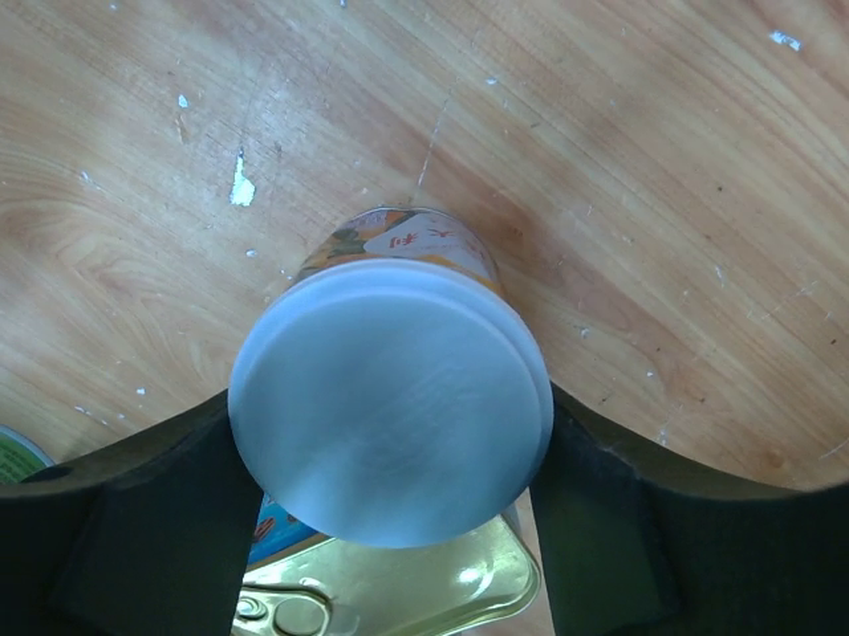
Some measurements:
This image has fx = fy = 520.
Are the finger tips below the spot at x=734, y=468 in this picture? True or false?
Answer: False.
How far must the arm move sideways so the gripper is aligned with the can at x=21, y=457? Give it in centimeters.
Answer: Roughly 14.3 cm left.
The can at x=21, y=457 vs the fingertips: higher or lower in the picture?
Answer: The can at x=21, y=457 is lower in the picture.
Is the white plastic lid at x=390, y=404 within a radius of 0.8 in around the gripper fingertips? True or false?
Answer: False
